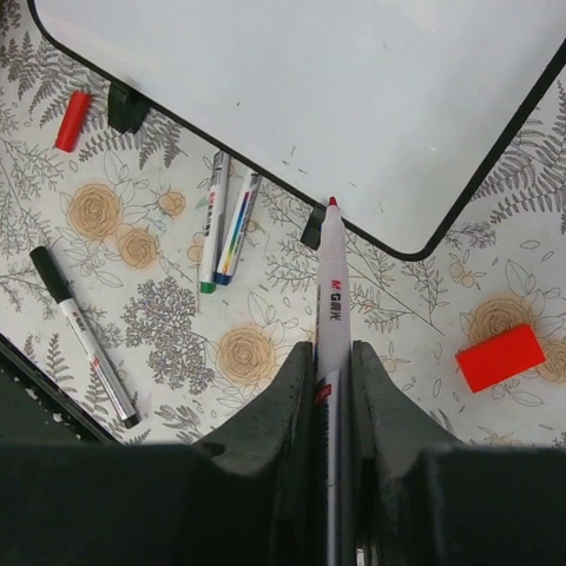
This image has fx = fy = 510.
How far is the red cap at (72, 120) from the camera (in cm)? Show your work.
True size ≈ 4.2 cm
Endpoints: (62, 150), (83, 92)
Size in pixels = √((83 − 62)² + (150 − 92)²) = 62 px
Distance from the camera = focal length × true size / size in pixels = 510 × 4.2 / 62 = 34.5 cm
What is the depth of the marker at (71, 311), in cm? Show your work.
True size ≈ 14.1 cm
Endpoints: (36, 248), (134, 425)
Size in pixels = √((134 − 36)² + (425 − 248)²) = 202 px
Distance from the camera = focal length × true size / size in pixels = 510 × 14.1 / 202 = 35.6 cm
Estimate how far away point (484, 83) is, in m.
0.221
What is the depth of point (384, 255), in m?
0.338
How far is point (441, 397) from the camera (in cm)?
33.8
